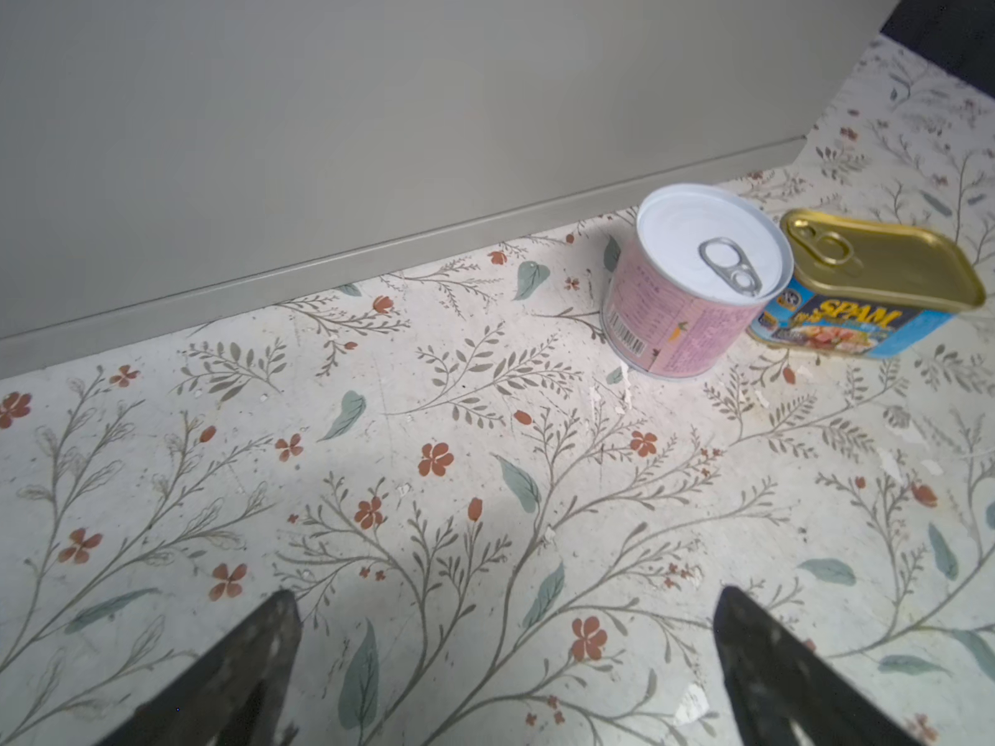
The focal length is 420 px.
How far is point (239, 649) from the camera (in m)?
0.075
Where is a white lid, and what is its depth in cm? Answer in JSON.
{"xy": [688, 216], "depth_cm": 20.8}
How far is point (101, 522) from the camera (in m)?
0.175
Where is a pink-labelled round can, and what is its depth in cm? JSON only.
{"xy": [704, 265], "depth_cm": 19.2}
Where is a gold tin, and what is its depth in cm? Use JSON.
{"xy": [883, 281], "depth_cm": 21.5}
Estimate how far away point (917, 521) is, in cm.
20.5
